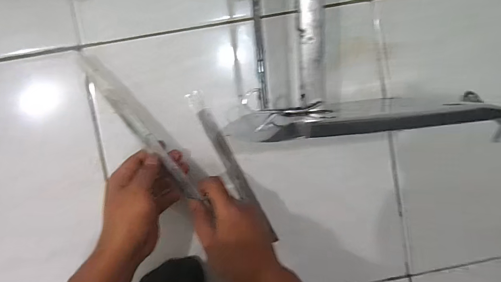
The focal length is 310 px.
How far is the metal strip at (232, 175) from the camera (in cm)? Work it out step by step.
Edge pixels: (193, 91), (273, 241)
Real span ≈ 23.8 cm
Span in the image = sqrt((273 - 193)^2 + (241 - 91)^2) = 170 px
Depth = focal length * real span / span in the image = 310 * 23.8 / 170 = 43.4 cm
